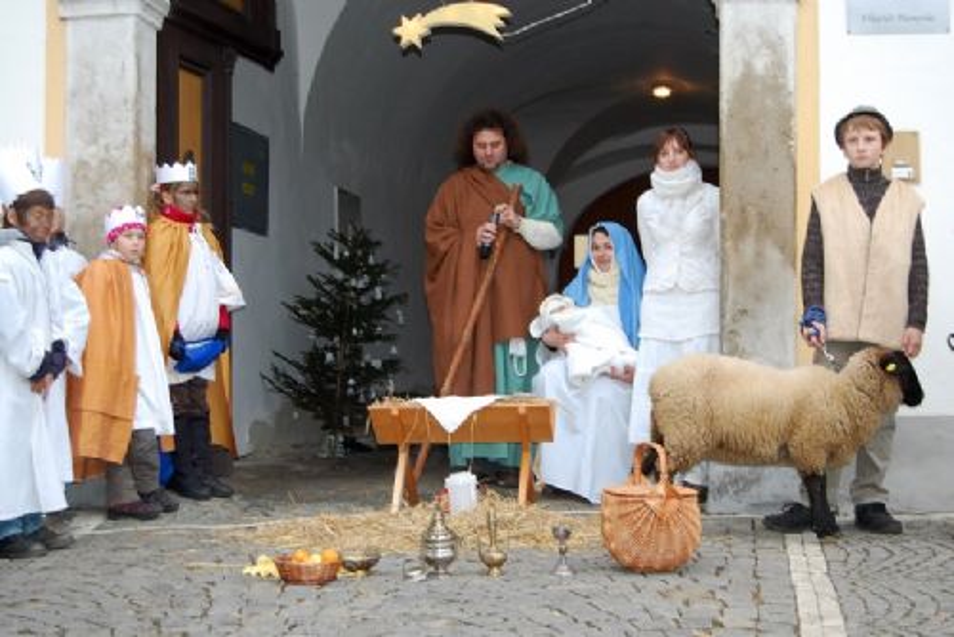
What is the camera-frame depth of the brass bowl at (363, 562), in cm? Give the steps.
Edges: (341, 561), (380, 558)
True span across the line of sight ≈ 15.3 cm
Span in pixels = √((380 - 341)² + (561 - 558)²) = 39 px
Focal length ≈ 1460 px
Distance from the camera = focal length × true span / span in pixels = 1460 × 15.3 / 39 = 572.8 cm
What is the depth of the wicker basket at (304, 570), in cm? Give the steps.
Edges: (275, 563), (339, 570)
True span across the line of sight ≈ 24.2 cm
Span in pixels = √((339 - 275)² + (570 - 563)²) = 64 px
Distance from the camera = focal length × true span / span in pixels = 1460 × 24.2 / 64 = 552.1 cm
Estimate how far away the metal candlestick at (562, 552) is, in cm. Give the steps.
Edges: (561, 524), (562, 576)
True span across the line of sight ≈ 19.9 cm
Span in pixels = √((562 - 561)² + (576 - 524)²) = 52 px
Distance from the camera = focal length × true span / span in pixels = 1460 × 19.9 / 52 = 558.7 cm
